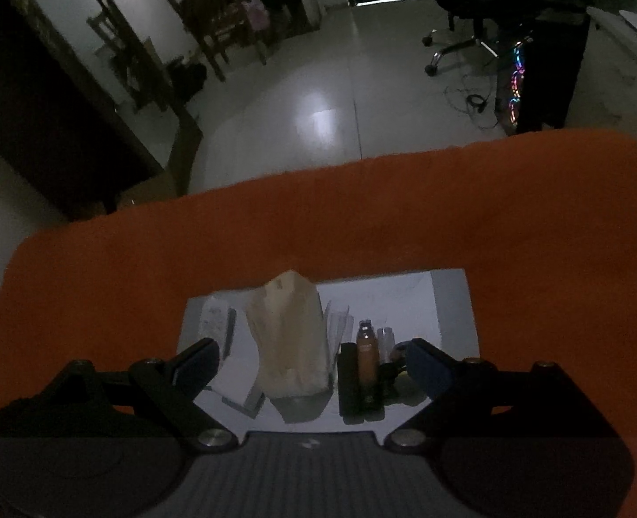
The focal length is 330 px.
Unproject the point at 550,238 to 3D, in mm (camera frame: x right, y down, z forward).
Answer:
(330, -31, 385)

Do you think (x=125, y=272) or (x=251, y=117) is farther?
(x=251, y=117)

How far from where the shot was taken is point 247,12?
1559 millimetres

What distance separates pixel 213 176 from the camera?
139.1 cm

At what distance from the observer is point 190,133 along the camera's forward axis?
1.47 meters

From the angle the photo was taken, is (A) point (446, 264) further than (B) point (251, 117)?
No

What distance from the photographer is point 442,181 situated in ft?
1.58

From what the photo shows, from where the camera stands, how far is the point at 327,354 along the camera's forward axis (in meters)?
0.39

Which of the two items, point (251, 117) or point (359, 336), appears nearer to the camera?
point (359, 336)

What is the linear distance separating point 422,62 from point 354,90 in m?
0.41

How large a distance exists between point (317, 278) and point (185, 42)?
2438mm

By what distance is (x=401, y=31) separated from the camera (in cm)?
164.7

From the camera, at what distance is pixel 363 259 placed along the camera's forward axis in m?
0.47

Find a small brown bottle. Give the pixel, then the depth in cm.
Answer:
(367, 352), 37.5 cm

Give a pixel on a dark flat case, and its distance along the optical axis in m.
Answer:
(349, 387), 0.360 m

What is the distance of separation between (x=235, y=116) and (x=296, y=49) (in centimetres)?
72.4

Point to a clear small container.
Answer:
(385, 339)

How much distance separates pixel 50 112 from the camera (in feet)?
2.51

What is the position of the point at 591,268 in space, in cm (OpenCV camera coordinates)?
(38.3, 1.1, 34.5)

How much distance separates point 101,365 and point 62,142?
900mm
